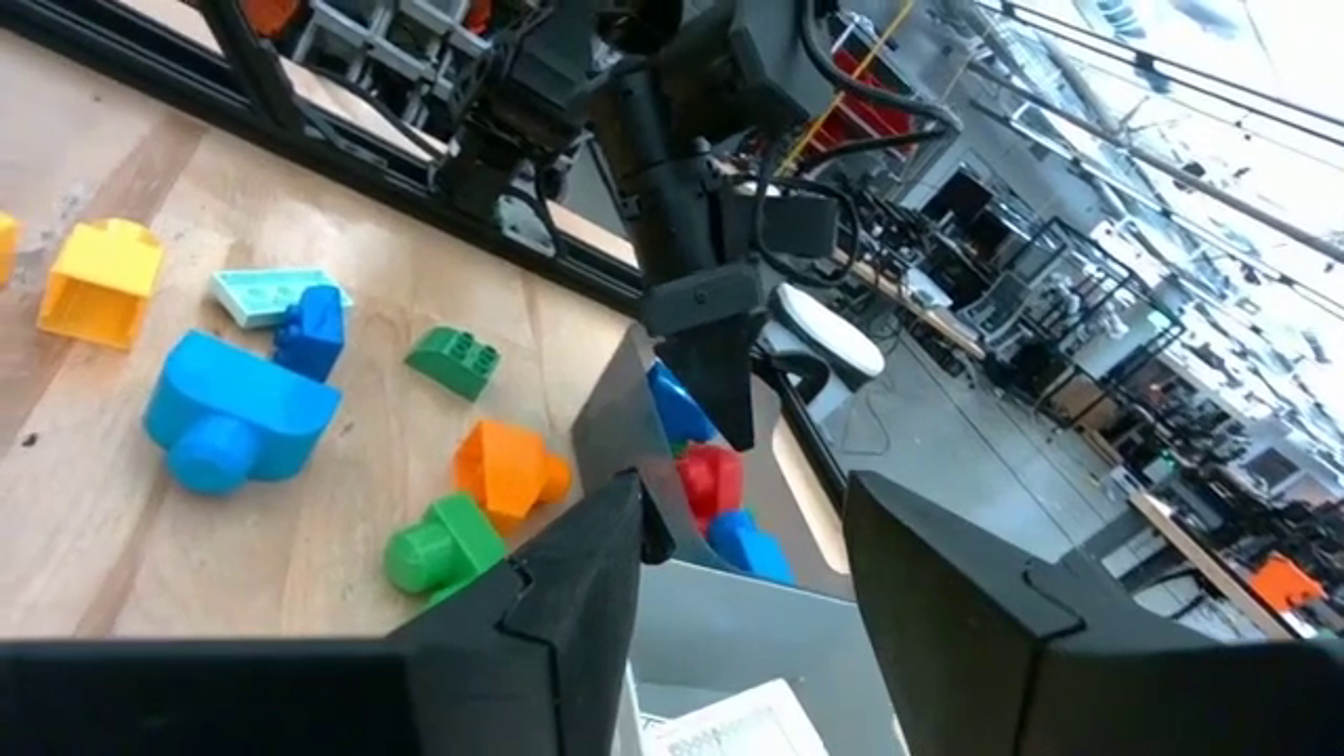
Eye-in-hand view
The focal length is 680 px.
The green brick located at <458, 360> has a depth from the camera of 40 cm.
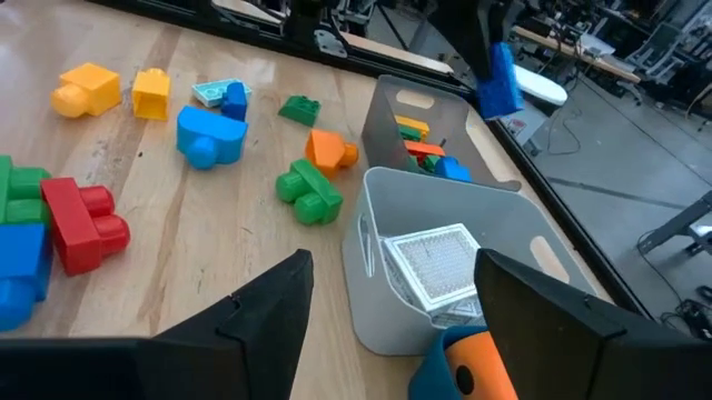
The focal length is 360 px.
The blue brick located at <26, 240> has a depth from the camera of 21 cm.
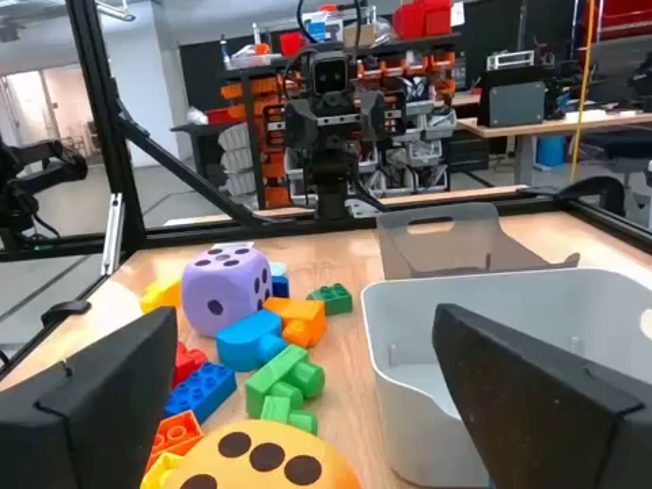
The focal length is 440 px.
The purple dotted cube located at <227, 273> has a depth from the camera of 44 cm.
